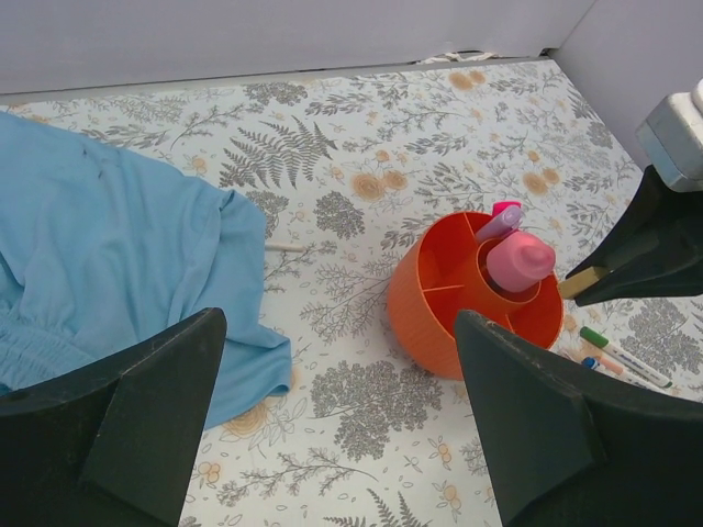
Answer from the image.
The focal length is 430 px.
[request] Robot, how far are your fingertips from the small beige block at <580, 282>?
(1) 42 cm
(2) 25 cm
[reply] 2
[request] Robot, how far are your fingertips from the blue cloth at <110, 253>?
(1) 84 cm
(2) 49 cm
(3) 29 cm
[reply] 3
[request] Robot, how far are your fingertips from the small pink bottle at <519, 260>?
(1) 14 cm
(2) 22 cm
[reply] 2
